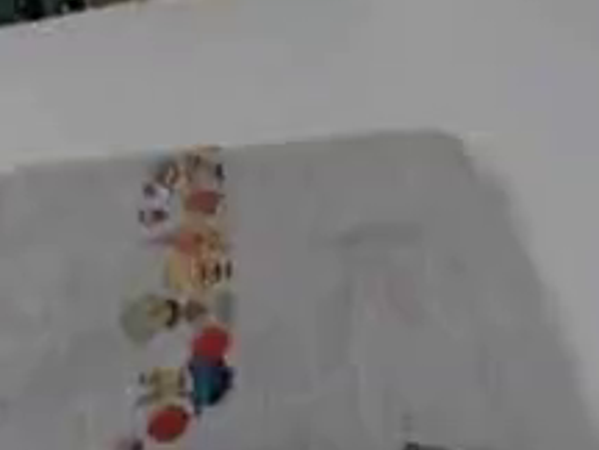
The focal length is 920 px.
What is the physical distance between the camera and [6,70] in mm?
520

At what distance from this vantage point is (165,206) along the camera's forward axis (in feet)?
1.23

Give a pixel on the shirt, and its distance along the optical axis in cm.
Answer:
(145, 356), 30.8 cm

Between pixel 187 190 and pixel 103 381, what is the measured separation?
0.11 meters

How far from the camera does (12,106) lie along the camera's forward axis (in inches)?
19.01

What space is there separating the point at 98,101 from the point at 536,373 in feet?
0.92

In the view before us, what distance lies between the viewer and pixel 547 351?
0.29m

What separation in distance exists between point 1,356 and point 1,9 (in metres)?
1.14

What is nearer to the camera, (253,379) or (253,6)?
(253,379)

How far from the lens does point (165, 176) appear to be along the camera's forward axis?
1.281ft

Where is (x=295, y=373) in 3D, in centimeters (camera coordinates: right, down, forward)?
(-0.2, 4.7, 29.2)

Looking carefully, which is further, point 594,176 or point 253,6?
point 253,6

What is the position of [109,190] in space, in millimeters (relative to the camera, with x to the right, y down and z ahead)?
(-81, -14, 385)

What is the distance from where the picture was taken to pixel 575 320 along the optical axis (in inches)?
11.60

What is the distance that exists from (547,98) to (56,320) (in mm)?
223

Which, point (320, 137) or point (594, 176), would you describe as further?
point (320, 137)

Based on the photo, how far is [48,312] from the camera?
1.089 ft

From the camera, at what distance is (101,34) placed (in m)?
0.54
